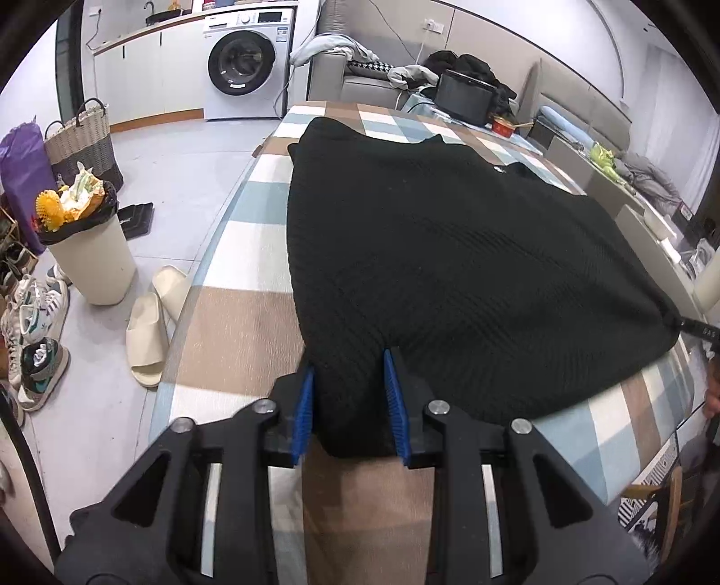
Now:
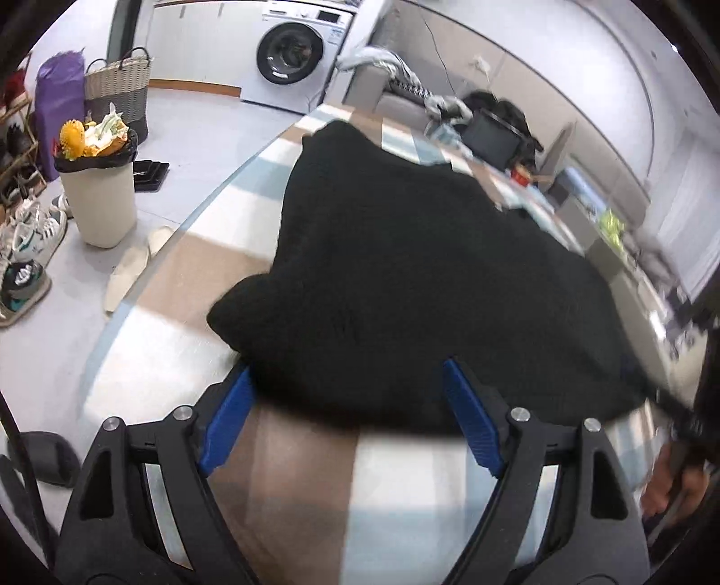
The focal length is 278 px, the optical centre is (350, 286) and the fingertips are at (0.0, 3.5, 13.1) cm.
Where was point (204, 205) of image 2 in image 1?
[211, 250]
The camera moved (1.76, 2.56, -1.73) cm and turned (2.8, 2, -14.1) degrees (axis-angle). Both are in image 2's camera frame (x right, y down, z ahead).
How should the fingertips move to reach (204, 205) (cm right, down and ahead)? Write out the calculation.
Match in image 1: (211, 250)
Lens distortion: too large to triangulate
Estimated depth ≈ 19.6 cm
Right of the camera ≈ -11.8 cm
Down from the camera ≈ -6.5 cm
From the fingertips = (right, down, depth) - fingertips = (-11.8, -6.5, 19.6) - (0.0, 3.5, 13.1) = (-11.8, -10.0, 6.5) cm
Between the fingers? no
